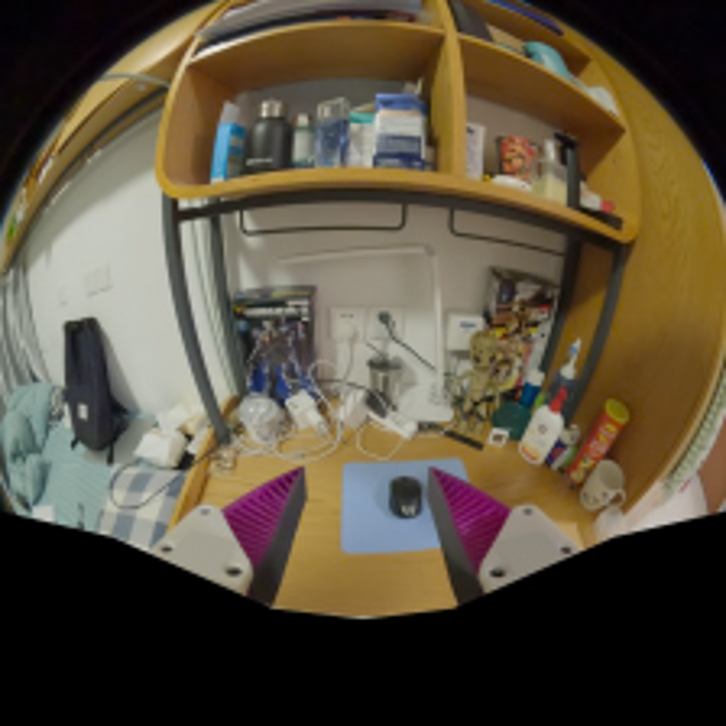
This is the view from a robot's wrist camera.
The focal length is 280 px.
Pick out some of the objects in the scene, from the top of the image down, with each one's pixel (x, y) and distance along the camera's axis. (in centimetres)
black bottle: [270, 140], 28.9 cm
black computer mouse: [403, 491], 47.5 cm
blue mouse pad: [367, 526], 45.8 cm

